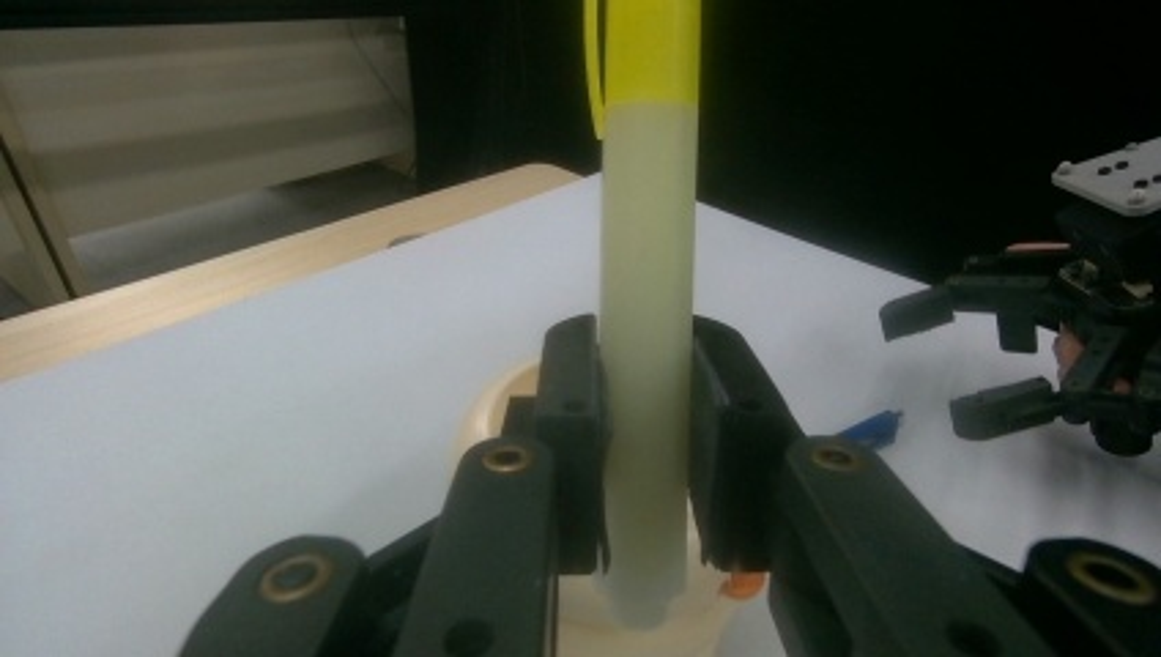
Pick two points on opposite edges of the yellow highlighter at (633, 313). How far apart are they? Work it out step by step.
Actual size ~ 1.4 cm
Endpoints: (601, 313), (691, 313)
Size in the image = 691 - 601 = 90 px
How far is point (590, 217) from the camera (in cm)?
54.0
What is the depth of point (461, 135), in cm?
147.8
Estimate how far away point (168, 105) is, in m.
1.272
